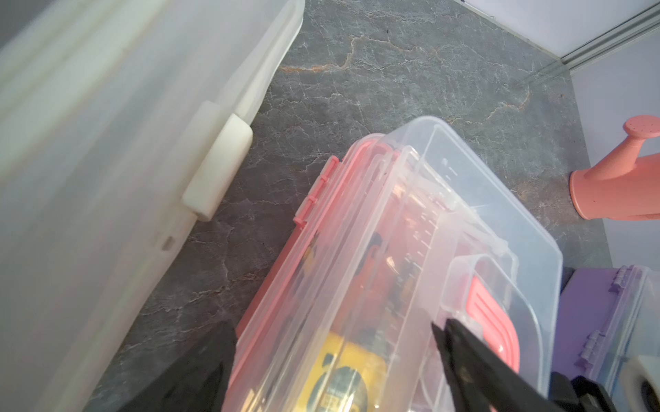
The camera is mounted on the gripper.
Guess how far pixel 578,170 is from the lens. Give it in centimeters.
Looks like 45.7 cm.

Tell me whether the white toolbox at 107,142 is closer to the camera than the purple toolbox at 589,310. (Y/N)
Y

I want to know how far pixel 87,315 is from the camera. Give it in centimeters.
About 7.9 cm.

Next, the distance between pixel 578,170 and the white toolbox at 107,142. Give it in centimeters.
Around 68.0 cm.

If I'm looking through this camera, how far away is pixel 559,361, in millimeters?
277 mm.

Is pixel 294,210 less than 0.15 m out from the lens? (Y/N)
N

